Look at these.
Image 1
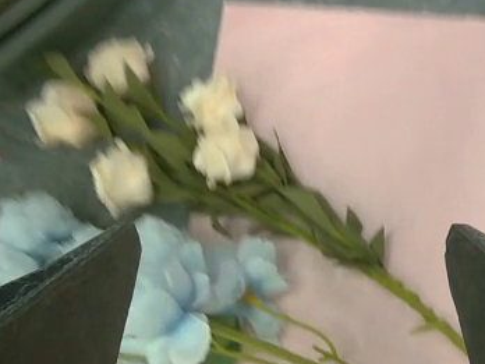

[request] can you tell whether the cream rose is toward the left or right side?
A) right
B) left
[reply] B
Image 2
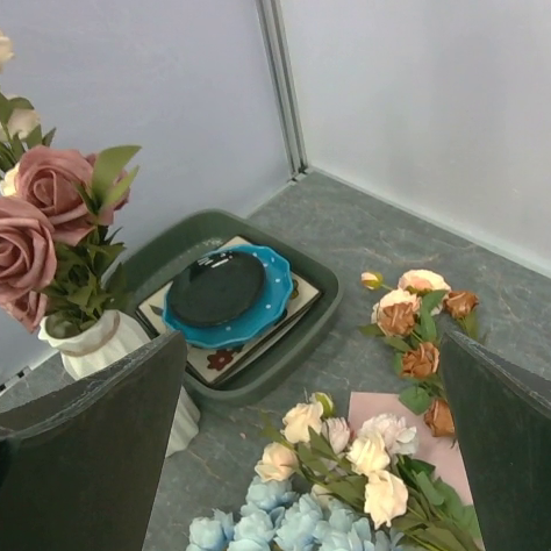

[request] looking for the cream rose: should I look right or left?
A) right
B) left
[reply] A
